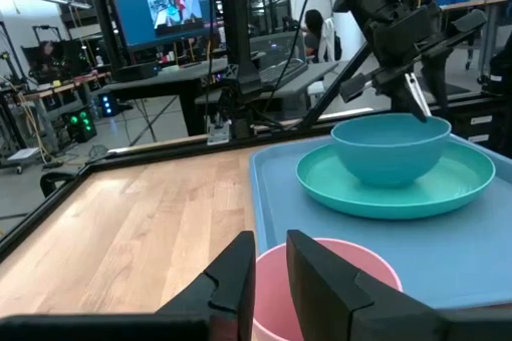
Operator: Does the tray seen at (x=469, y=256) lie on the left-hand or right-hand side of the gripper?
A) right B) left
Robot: A)
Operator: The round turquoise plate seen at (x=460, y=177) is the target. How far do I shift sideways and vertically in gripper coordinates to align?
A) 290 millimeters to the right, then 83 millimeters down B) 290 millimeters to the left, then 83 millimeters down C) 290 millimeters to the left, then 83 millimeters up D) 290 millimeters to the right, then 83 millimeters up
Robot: A)
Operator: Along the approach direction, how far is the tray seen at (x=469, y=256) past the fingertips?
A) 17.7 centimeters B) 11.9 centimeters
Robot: A)
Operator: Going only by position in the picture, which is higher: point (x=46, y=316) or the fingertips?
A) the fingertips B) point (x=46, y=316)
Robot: A)
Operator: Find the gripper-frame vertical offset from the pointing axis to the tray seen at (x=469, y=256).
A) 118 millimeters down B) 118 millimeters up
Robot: A)
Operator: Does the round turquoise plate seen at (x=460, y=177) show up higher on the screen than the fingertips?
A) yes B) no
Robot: A)
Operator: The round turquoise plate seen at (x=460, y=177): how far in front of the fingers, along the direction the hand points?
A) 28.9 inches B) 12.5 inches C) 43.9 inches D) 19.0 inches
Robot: B)
